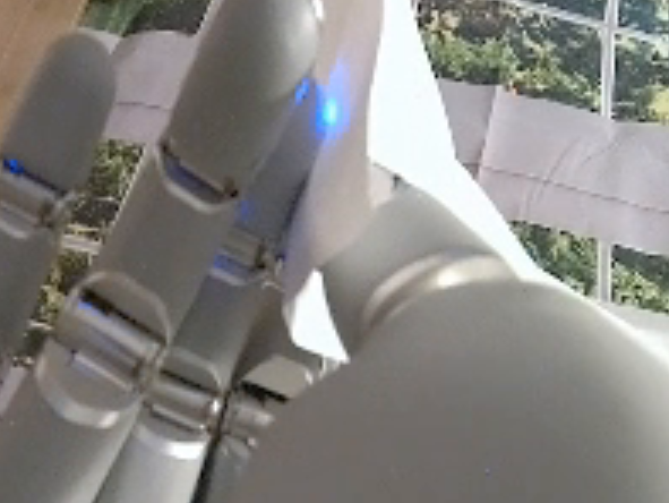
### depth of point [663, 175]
73.4cm.

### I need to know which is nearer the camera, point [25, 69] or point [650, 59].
Point [25, 69].

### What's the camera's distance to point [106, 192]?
65.7cm.

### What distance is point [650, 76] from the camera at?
81.4cm.

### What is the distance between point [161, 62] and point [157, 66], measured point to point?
0.6cm.

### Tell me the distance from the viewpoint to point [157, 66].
77.3cm.

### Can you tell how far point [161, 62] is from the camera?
77.7cm.

